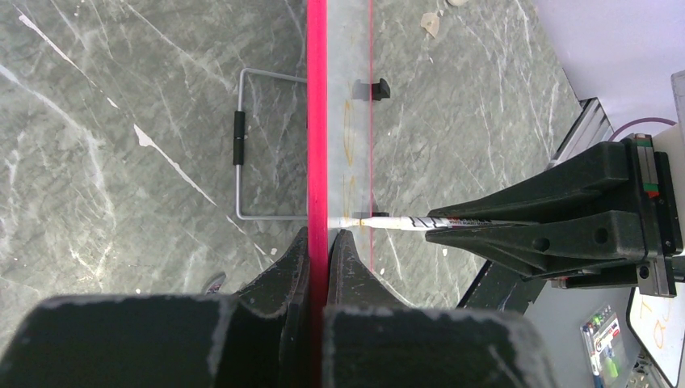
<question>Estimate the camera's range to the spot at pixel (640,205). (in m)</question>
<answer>about 0.161 metres</answer>
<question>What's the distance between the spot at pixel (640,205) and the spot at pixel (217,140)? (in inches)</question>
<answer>about 12.7 inches</answer>
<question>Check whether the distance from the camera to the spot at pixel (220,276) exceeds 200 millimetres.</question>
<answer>yes</answer>
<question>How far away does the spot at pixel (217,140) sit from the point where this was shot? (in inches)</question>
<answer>about 13.4 inches</answer>
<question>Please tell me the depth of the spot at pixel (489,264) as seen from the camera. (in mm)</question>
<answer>about 529 millimetres</answer>
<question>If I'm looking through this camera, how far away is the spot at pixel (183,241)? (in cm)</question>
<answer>about 32.6 centimetres</answer>
